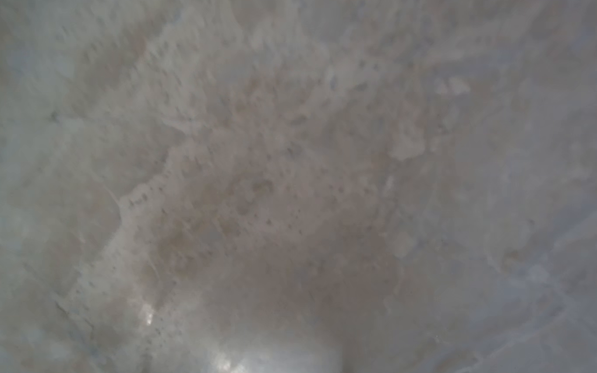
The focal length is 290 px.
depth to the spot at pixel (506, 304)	9.5 centimetres.
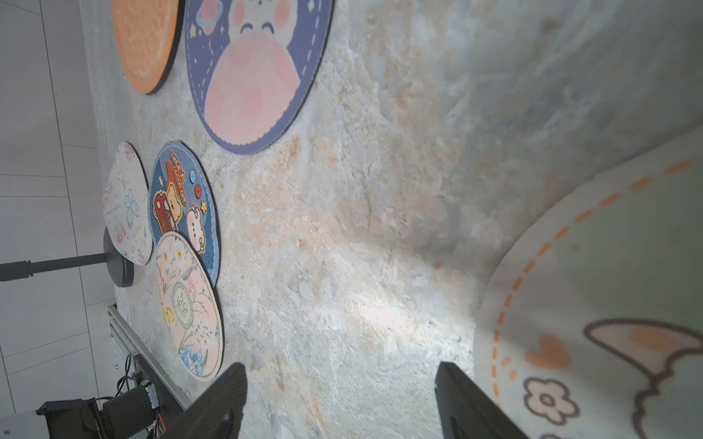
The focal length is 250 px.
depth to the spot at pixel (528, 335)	10.4 centimetres.
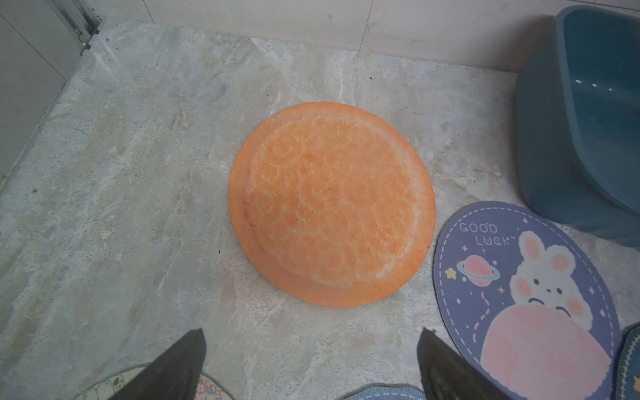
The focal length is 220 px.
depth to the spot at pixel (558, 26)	23.9 centimetres.
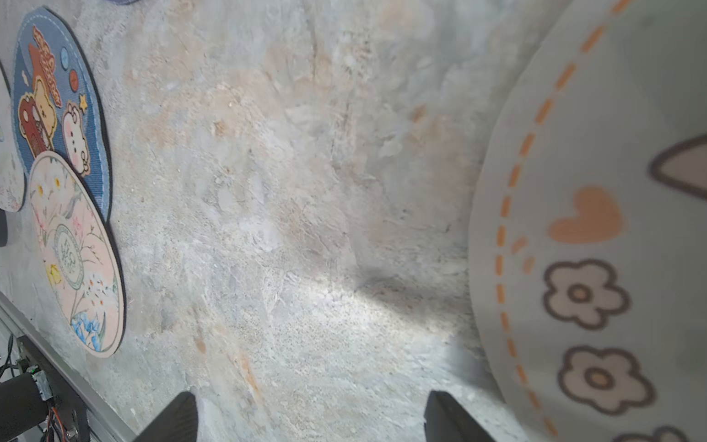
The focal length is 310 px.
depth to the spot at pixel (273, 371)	15.5 centimetres.
